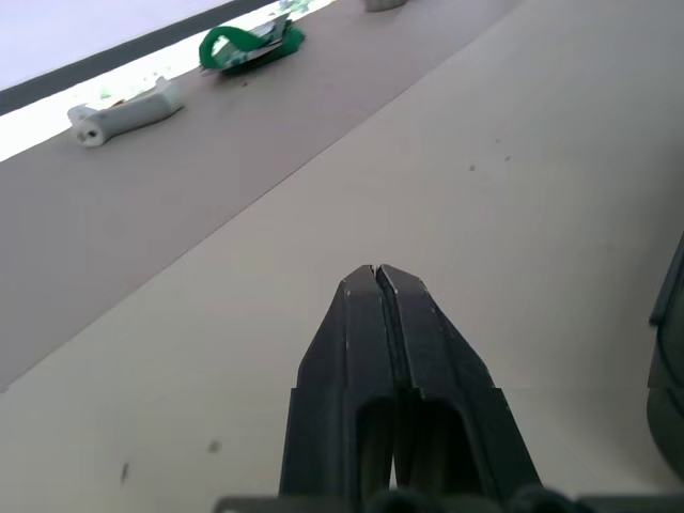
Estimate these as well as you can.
### Depth of the spot at (263,50) from the viewer?
1. 30.8cm
2. 18.8cm
3. 11.5cm
4. 50.2cm
4

### please estimate depth for the spot at (273,180)
1. 49.6cm
2. 28.9cm
2

### If I'm looking through this camera, how far away is the spot at (104,121)?
1. 43.5cm
2. 28.7cm
1

### How long would a straight line from the spot at (487,386) to the spot at (263,50) be?
1. 52.8cm
2. 12.5cm
3. 25.7cm
1

### Distance, the spot at (273,180) to the spot at (467,368)?
1. 24.4cm
2. 35.1cm
3. 50.5cm
1

### Is the spot at (104,57) more than 100cm from where the picture was taken?
1. No
2. Yes
1

